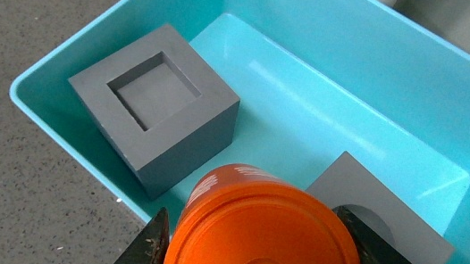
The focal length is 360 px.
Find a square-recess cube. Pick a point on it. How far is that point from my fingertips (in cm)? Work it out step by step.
Where the fingertips would meet: pixel (242, 218), depth ~ 10.0 cm
Square-recess cube: pixel (163, 108), depth ~ 26.6 cm
Forward = object depth - fingertip depth = 26.6 - 10.0 = 16.6 cm
Right of the fingertips ~ -4.6 cm
Down from the fingertips ~ -4.5 cm
Distance = sqrt(forward**2 + right**2 + down**2) = sqrt(16.6**2 + (-4.6)**2 + (-4.5)**2) = 17.8 cm
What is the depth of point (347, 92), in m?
0.356
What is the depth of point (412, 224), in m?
0.223
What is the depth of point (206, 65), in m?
0.267
